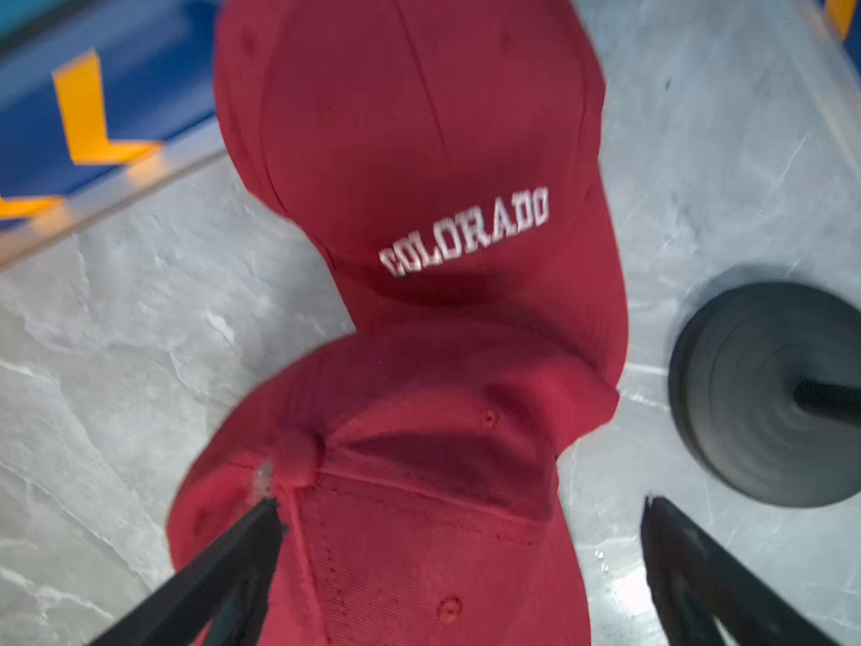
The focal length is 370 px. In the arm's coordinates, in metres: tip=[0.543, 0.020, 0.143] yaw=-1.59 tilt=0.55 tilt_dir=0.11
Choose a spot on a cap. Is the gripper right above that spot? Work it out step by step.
Cap: pixel (408, 434)
Where the gripper would land: (470, 480)
Offset right in the picture ≈ -0.020 m
Offset up in the picture ≈ 0.015 m
Picture right, in the arm's axes = (cos(yaw), sin(yaw)) = (cos(-1.59), sin(-1.59)) = (-0.019, -1.000)
Picture up, in the arm's axes = (-sin(yaw), cos(yaw)) = (1.000, -0.019)
Move = offset right × picture right + offset up × picture up = -0.020 × (-0.019, -1.000) + 0.015 × (1.000, -0.019) = (0.015, 0.020) m
Goal = tip + move = (0.543, 0.020) + (0.015, 0.020) = (0.558, 0.040) m
Length of the move = √(0.015² + 0.020²) = 0.025 m
Lined up (within 0.02 m)? 0.025 ≥ 0.02, so no
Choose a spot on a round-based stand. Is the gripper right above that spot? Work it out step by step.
Round-based stand: pixel (770, 336)
Where the gripper would land: (470, 480)
Offset right in the picture ≈ 0.154 m
Offset up in the picture ≈ 0.046 m
Picture right, in the arm's axes = (cos(yaw), sin(yaw)) = (cos(-1.59), sin(-1.59)) = (-0.019, -1.000)
Picture up, in the arm's axes = (-sin(yaw), cos(yaw)) = (1.000, -0.019)
Move = offset right × picture right + offset up × picture up = 0.154 × (-0.019, -1.000) + 0.046 × (1.000, -0.019) = (0.043, -0.155) m
Goal = tip + move = (0.543, 0.020) + (0.043, -0.155) = (0.586, -0.135) m
Length of the move = √(0.043² + (-0.155)²) = 0.161 m
Lined up (within 0.02 m)? 0.161 ≥ 0.02, so no
